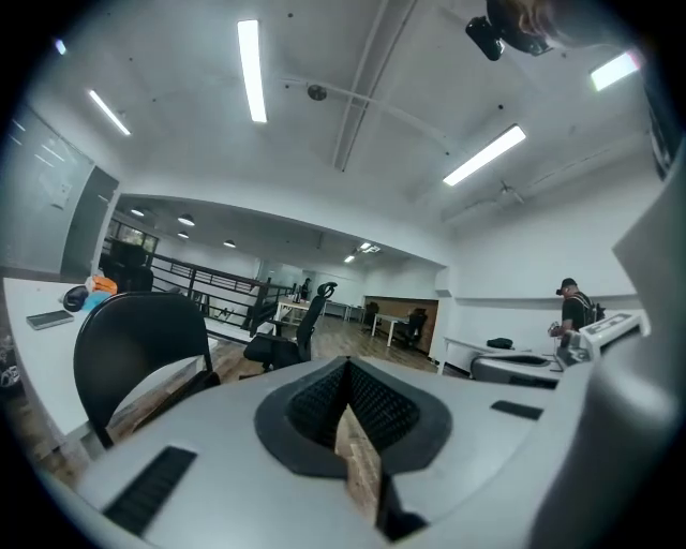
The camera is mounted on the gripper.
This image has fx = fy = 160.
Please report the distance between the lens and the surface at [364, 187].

about 3.0 m

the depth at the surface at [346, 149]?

about 2.4 m

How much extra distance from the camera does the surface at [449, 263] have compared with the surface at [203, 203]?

about 1.0 m

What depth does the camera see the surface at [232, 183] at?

about 2.5 m

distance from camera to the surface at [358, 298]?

about 5.8 m

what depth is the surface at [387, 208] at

about 3.1 m

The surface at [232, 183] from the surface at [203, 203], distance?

about 0.7 m

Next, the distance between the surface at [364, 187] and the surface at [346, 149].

about 0.8 m

